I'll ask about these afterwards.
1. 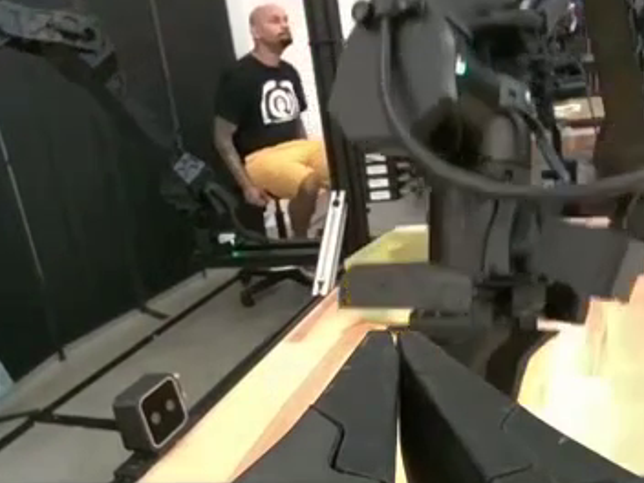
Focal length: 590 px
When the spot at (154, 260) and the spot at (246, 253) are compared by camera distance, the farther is the spot at (154, 260).
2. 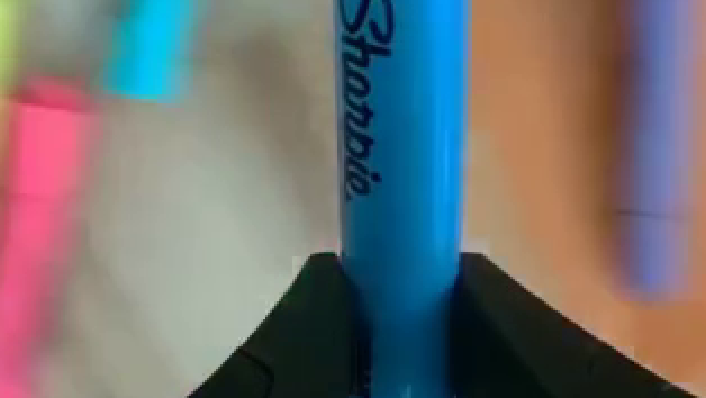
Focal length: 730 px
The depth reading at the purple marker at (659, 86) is 21.8 cm.
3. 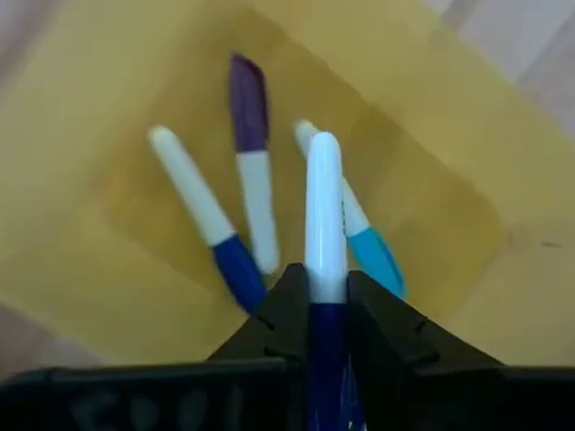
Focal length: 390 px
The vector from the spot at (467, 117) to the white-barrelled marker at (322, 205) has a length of 10.3 cm.
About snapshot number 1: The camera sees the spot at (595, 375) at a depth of 46.1 cm.
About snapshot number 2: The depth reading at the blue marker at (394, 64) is 8.9 cm.
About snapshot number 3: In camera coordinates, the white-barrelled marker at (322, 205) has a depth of 10.7 cm.
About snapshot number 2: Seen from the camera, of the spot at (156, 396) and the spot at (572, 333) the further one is the spot at (156, 396).
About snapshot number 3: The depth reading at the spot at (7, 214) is 16.5 cm.
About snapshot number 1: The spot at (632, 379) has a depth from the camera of 44.6 cm.
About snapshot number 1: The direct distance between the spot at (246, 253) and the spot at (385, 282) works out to 67.8 cm.
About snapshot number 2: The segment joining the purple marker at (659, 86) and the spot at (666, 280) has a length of 6.1 cm.
